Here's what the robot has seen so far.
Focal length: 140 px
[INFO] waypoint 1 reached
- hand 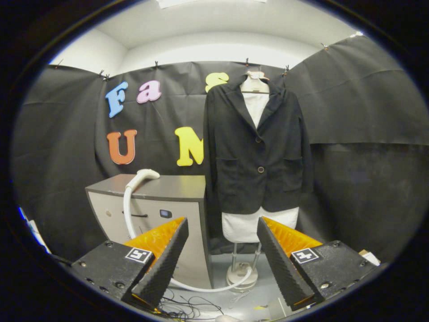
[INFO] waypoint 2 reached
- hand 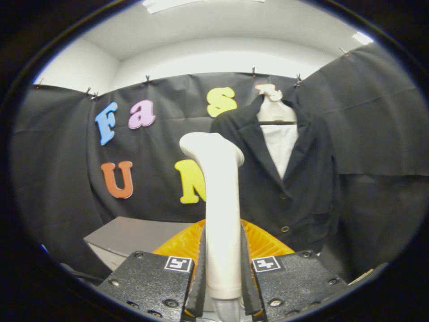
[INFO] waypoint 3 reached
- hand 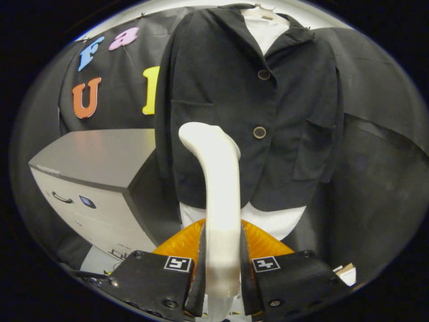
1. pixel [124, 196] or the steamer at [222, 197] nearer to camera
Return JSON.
{"estimate": "steamer at [222, 197]"}
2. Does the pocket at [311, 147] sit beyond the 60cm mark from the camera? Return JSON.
{"estimate": false}
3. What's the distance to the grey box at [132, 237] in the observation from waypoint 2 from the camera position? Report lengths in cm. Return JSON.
{"estimate_cm": 41.9}
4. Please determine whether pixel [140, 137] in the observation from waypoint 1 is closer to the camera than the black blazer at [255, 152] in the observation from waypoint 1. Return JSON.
{"estimate": false}
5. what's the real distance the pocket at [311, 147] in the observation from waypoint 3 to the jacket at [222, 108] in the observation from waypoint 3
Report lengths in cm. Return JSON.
{"estimate_cm": 19.8}
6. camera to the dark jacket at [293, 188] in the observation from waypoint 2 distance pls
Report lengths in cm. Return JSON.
{"estimate_cm": 36.4}
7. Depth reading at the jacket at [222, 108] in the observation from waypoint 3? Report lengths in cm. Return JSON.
{"estimate_cm": 22.7}
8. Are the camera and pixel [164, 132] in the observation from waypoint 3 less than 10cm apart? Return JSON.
{"estimate": false}
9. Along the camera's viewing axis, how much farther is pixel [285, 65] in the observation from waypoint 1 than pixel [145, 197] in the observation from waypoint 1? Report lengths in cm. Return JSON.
{"estimate_cm": 53.6}
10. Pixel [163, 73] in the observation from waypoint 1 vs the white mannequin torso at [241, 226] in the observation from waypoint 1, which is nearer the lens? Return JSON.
{"estimate": "white mannequin torso at [241, 226] in the observation from waypoint 1"}
